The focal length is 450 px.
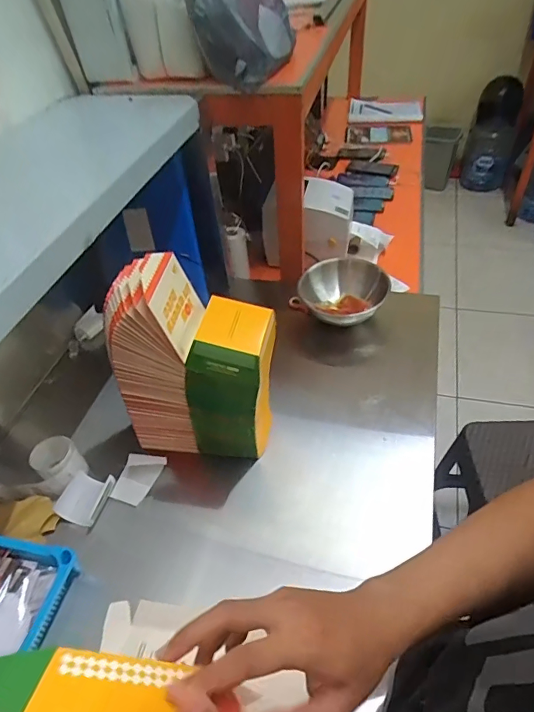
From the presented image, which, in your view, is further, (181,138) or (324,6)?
(324,6)

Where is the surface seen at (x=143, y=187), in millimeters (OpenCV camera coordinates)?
(-248, -335, 948)

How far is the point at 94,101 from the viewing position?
2.936 ft

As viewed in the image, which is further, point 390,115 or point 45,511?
point 390,115

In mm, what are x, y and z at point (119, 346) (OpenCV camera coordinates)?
(-204, -10, 627)

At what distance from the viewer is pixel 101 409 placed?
1012 mm

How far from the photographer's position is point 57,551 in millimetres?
624

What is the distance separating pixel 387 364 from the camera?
0.992 metres

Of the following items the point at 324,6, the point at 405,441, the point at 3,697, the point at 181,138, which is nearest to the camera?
the point at 3,697

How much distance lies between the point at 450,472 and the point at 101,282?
3.714ft

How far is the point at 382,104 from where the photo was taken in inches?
74.22

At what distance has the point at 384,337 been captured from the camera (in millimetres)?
1151

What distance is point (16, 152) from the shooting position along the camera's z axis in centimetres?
84.9

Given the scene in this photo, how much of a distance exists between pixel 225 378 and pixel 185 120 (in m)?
0.529

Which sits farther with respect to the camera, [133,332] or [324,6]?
[324,6]

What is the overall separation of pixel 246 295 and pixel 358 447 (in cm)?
55.4

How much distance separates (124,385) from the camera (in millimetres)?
687

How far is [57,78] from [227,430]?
0.755 m

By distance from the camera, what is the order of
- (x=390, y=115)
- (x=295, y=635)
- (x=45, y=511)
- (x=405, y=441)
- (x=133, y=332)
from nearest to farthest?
(x=295, y=635)
(x=133, y=332)
(x=45, y=511)
(x=405, y=441)
(x=390, y=115)

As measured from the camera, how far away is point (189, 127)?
868 mm

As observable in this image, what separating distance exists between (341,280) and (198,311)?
0.478 meters

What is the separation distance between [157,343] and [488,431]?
918 millimetres

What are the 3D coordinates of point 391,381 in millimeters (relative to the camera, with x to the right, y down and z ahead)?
(271, 59, 966)
